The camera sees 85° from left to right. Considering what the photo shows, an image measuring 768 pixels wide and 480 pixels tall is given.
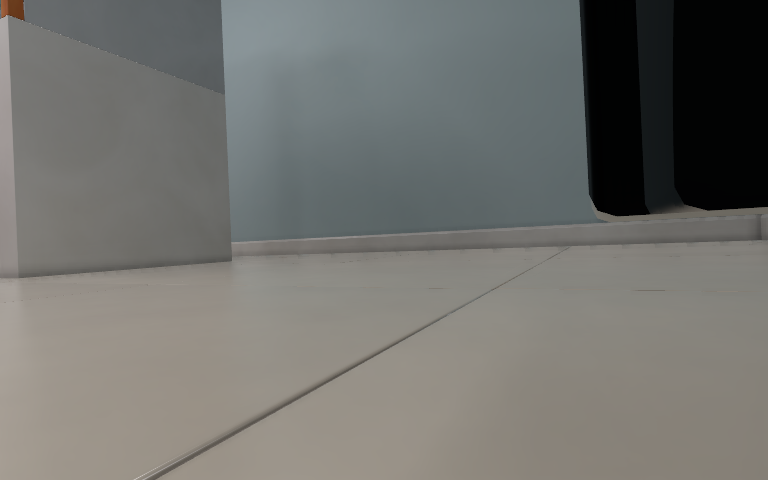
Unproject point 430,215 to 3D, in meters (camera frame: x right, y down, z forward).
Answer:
(0.252, -0.133, 2.263)

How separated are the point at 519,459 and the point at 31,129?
5.232 ft

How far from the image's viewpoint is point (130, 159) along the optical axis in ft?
4.88

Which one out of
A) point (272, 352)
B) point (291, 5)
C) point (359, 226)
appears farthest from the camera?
point (291, 5)

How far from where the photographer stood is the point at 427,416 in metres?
0.14

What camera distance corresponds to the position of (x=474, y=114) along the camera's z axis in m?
2.15

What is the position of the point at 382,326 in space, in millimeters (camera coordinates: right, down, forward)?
(-1, 61, 296)

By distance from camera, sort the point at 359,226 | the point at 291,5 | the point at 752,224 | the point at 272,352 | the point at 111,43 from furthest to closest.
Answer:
the point at 291,5 > the point at 359,226 > the point at 752,224 > the point at 111,43 > the point at 272,352

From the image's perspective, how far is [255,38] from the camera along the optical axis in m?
2.81

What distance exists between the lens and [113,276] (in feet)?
3.54

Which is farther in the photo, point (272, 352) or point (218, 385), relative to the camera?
point (272, 352)

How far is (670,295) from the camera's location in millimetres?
374

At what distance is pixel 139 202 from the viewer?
1.51 metres

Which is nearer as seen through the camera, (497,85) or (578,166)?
(578,166)

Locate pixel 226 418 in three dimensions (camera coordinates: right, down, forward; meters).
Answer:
(-0.056, 0.063, 0.147)

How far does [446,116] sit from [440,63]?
287mm

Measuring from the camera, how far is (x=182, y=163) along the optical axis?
1.67 m

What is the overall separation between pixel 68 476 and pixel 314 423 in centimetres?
6.8

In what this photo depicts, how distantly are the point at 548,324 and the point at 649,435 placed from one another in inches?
6.21

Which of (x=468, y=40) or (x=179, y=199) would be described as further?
(x=468, y=40)

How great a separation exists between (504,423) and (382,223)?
2269 millimetres

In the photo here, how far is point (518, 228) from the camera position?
204.5cm

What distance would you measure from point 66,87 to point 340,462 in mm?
1645
